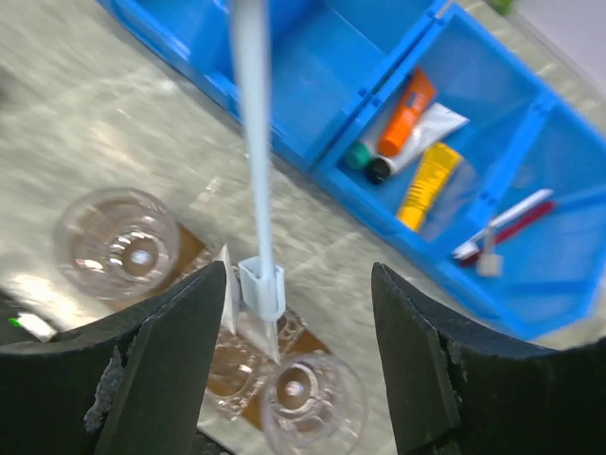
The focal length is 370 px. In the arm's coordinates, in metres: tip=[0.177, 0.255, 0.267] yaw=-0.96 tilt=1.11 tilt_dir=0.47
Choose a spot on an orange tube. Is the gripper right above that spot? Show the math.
Orange tube: pixel (419, 94)
Where the gripper would land: (243, 293)
Error right in the picture ~ 0.205 m
Error up in the picture ~ 0.244 m
Picture right, in the arm's axes = (cos(yaw), sin(yaw)) = (cos(-0.96), sin(-0.96)) = (0.574, -0.819)
Picture up, in the arm's axes = (-sin(yaw), cos(yaw)) = (0.819, 0.574)
Move = error right * picture right + error up * picture up = 0.205 * (0.574, -0.819) + 0.244 * (0.819, 0.574) = (0.318, -0.028) m
Target = tip + move = (0.177, 0.255) + (0.318, -0.028) = (0.495, 0.227) m
Length of the move = sqrt(0.318**2 + (-0.028)**2) = 0.319 m
Lined up (within 0.02 m)? 0.319 >= 0.02, so no
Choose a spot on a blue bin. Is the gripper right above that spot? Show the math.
Blue bin: pixel (335, 51)
Where the gripper would land: (243, 293)
Error right in the picture ~ 0.107 m
Error up in the picture ~ 0.312 m
Picture right, in the arm's axes = (cos(yaw), sin(yaw)) = (cos(-0.96), sin(-0.96)) = (0.574, -0.819)
Picture up, in the arm's axes = (-sin(yaw), cos(yaw)) = (0.819, 0.574)
Move = error right * picture right + error up * picture up = 0.107 * (0.574, -0.819) + 0.312 * (0.819, 0.574) = (0.317, 0.091) m
Target = tip + move = (0.177, 0.255) + (0.317, 0.091) = (0.494, 0.346) m
Length of the move = sqrt(0.317**2 + 0.091**2) = 0.330 m
Lined up (within 0.02 m)? 0.330 >= 0.02, so no
